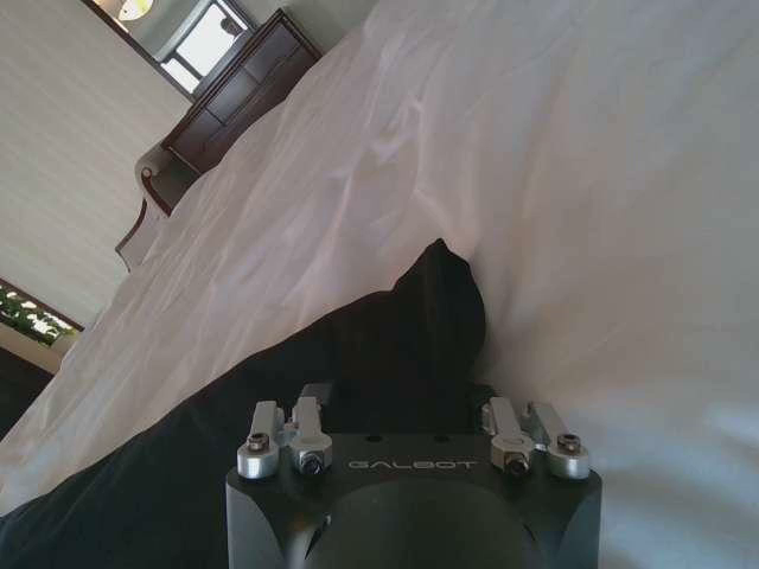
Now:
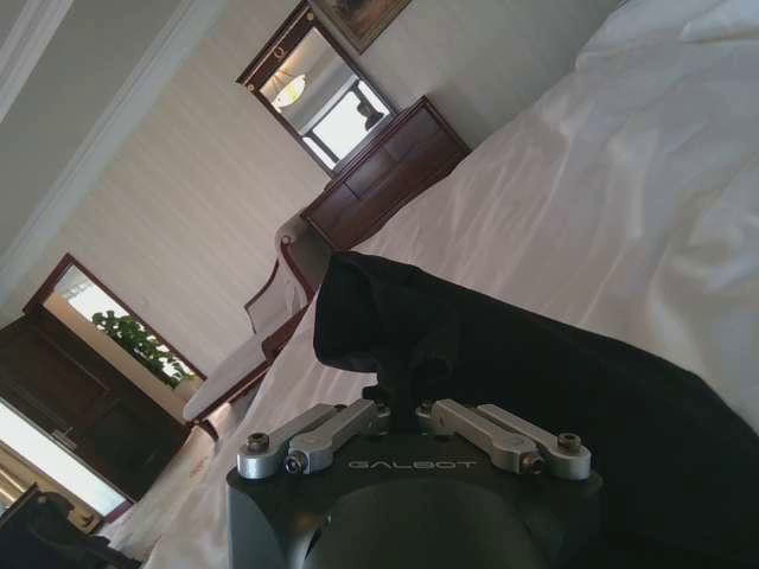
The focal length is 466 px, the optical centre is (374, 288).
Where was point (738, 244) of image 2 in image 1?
[406, 122]
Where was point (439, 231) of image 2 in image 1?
[263, 145]
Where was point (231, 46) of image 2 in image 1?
out of view
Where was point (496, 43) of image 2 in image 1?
out of view
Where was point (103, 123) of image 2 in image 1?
out of view
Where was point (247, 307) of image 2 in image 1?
[118, 249]
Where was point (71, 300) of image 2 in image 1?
out of view
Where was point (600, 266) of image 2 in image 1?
[339, 154]
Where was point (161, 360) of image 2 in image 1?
[30, 318]
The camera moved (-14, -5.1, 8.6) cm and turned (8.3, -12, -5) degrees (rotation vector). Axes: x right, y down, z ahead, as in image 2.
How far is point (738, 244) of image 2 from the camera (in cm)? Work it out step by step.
In image 1: (406, 122)
Lens distortion: small
Corrected for the turn = (406, 122) rotated by (-8.3, 12, 5) degrees = (515, 198)
Shift in x = 515 - 738 = -223 px
Pixels from centre = 515 - 374 = 141 px
Depth = (focal length * move right - pixels from centre * move ahead) / shift = (466 * (-14) - 141 * 8.6) / (-223) = (-6524 - 1212.6) / (-223) = -7736.6 / (-223) = 34.7 cm
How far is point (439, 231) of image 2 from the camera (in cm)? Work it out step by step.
In image 1: (263, 145)
Lens distortion: small
Corrected for the turn = (263, 145) rotated by (-8.3, 12, 5) degrees = (374, 214)
Shift in x = 374 - 439 = -65 px
Pixels from centre = 374 - 374 = 0 px
Depth = (focal length * move right - pixels from centre * move ahead) / shift = (466 * (-14) - 0 * 8.6) / (-65) = (-6524 - 0) / (-65) = -6524 / (-65) = 100.4 cm
